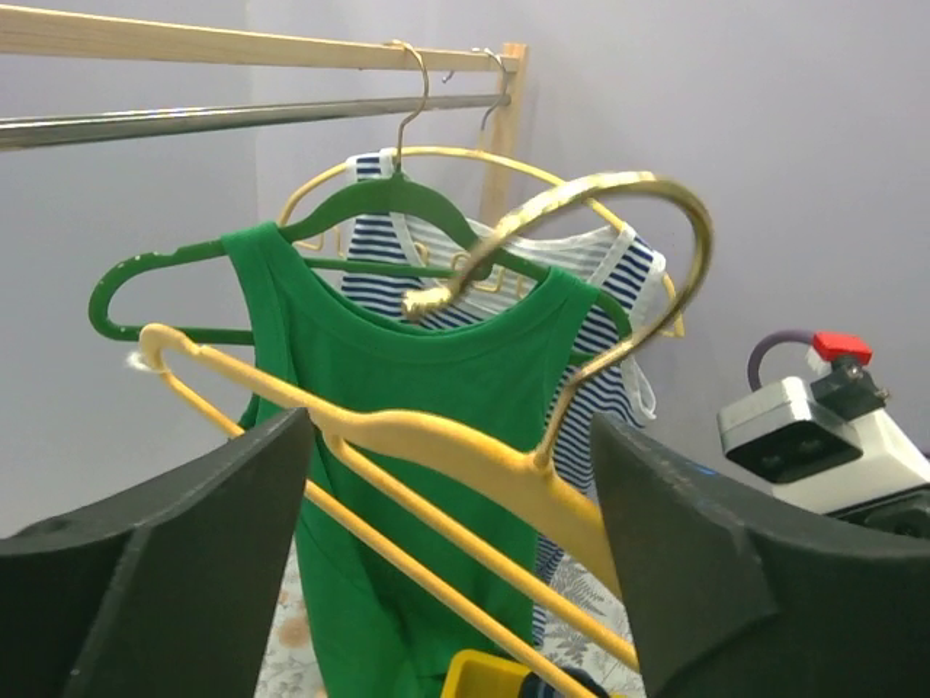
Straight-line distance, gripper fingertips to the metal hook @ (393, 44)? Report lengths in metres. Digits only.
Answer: 0.285
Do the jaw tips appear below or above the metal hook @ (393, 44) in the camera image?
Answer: below
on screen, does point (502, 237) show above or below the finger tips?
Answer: above
